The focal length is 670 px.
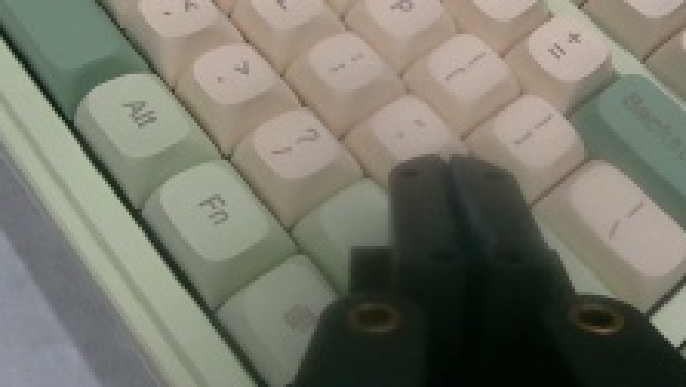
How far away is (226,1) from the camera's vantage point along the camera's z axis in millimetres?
139

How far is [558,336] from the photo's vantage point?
0.067m

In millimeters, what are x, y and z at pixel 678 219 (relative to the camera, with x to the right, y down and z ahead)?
(62, 5, 119)

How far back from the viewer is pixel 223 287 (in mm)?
110

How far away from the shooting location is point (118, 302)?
11.4 centimetres

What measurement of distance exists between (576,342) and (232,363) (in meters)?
0.060

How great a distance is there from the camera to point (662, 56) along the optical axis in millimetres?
135

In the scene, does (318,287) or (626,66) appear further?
(626,66)

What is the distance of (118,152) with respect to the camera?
117 mm

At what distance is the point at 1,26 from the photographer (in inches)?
5.39

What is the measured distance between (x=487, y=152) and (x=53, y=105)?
83 millimetres

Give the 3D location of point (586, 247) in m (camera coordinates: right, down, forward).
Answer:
(0.043, 0.010, 0.116)

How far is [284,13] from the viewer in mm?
134

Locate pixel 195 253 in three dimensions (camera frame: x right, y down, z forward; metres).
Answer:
(-0.023, 0.010, 0.110)

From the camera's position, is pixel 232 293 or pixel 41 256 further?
pixel 41 256

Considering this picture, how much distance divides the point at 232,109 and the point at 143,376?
0.052 m

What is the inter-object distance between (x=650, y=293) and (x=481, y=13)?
2.53 inches

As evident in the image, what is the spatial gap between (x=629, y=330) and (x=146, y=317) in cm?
7.7

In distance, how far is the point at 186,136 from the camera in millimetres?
120
